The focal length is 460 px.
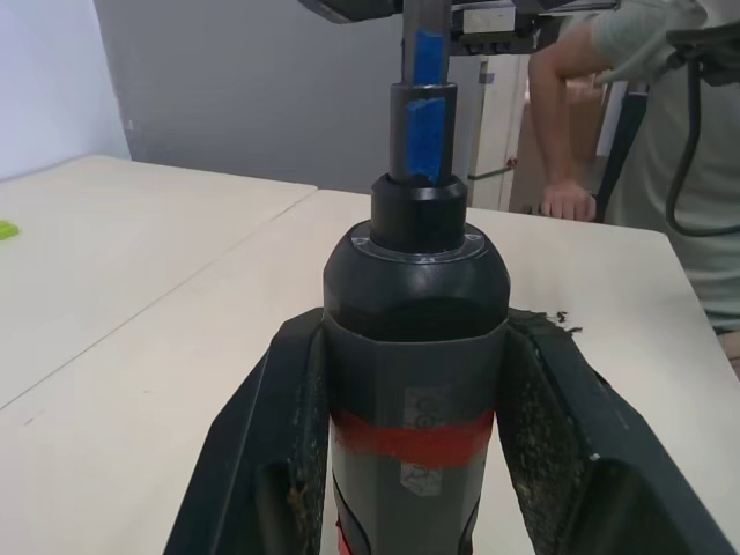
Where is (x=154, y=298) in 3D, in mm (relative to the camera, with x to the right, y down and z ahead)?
(-165, 14, 347)

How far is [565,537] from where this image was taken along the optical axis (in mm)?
64

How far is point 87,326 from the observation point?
0.315m

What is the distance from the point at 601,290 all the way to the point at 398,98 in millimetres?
349

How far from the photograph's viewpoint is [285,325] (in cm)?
8.5

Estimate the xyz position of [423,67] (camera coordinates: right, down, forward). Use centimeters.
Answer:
(0.8, -3.3, 7.0)

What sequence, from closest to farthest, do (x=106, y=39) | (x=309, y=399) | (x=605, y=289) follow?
(x=309, y=399) → (x=605, y=289) → (x=106, y=39)

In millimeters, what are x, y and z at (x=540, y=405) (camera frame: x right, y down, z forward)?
(26, 19, 69)

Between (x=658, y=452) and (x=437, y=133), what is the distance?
5.5 centimetres

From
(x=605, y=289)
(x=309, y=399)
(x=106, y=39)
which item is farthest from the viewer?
(x=106, y=39)

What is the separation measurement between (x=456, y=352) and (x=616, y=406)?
0.94 inches

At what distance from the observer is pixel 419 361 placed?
73 millimetres

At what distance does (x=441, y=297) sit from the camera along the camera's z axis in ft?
0.232

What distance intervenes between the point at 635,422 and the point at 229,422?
56mm

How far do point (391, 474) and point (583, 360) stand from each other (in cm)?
3.9

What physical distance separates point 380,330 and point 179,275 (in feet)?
1.127

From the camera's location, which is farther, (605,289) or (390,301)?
(605,289)

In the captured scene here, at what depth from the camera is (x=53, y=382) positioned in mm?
267

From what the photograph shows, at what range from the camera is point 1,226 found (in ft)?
1.468

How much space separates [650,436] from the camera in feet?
0.202

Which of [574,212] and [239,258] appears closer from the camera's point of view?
[239,258]

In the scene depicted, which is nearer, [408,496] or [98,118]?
[408,496]

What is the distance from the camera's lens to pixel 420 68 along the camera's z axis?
0.229 ft
